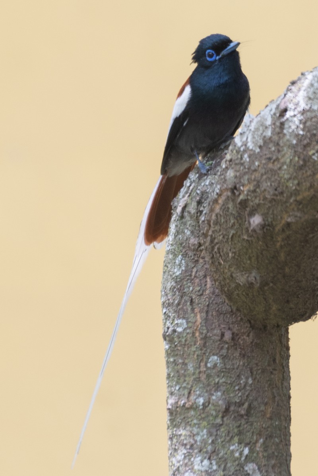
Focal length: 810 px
<question>Please report the distance between the lens and the bird @ [189, 146].</question>
<answer>~61.2 centimetres</answer>
<question>Check the length of the bird @ [189, 146].</question>
<answer>~33.5 centimetres</answer>
